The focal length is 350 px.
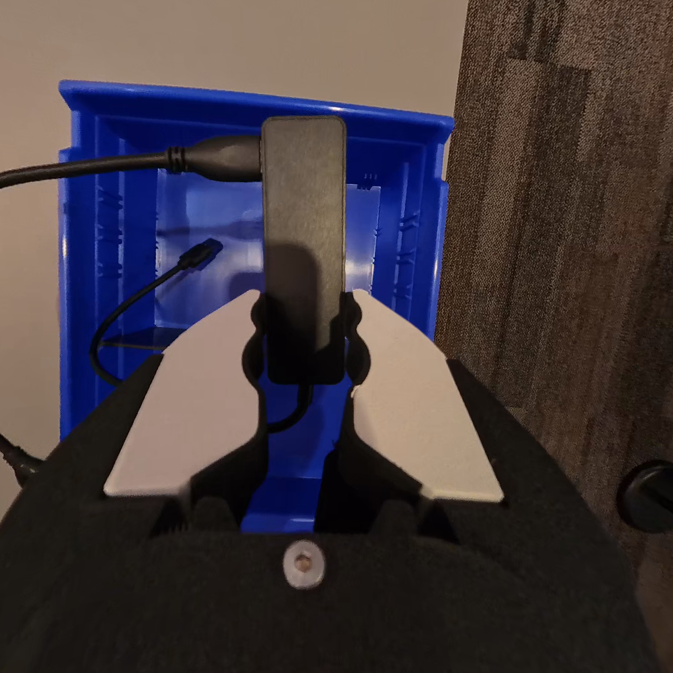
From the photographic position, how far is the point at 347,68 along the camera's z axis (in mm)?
276

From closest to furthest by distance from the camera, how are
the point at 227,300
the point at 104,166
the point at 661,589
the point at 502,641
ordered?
the point at 502,641
the point at 104,166
the point at 227,300
the point at 661,589

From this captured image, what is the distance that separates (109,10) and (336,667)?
0.394m

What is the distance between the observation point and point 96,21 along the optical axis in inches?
9.62

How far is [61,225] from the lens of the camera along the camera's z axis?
176 mm

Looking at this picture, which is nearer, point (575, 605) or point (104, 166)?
point (575, 605)

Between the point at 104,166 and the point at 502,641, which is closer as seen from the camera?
the point at 502,641

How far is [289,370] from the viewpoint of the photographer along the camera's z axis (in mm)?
138

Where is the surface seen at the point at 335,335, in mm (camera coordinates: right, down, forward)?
(-2, -1, 134)

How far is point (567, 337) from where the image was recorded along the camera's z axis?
1.169 meters

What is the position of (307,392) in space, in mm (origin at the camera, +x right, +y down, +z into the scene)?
(-13, 22, 145)

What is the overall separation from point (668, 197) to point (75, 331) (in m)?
1.533

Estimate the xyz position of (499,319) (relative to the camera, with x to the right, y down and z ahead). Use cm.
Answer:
(48.9, -5.6, 113.0)

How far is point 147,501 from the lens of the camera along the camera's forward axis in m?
0.059

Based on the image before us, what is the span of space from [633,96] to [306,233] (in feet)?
4.712

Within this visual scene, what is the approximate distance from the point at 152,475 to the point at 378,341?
0.210 ft

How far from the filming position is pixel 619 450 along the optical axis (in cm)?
125.8

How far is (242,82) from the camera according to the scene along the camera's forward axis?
267 millimetres

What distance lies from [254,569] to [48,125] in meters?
0.357

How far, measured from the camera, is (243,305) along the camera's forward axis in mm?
111

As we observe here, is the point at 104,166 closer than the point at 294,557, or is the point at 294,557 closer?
the point at 294,557

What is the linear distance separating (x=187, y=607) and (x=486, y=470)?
0.177 ft

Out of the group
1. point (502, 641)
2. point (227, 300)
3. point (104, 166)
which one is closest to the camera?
point (502, 641)
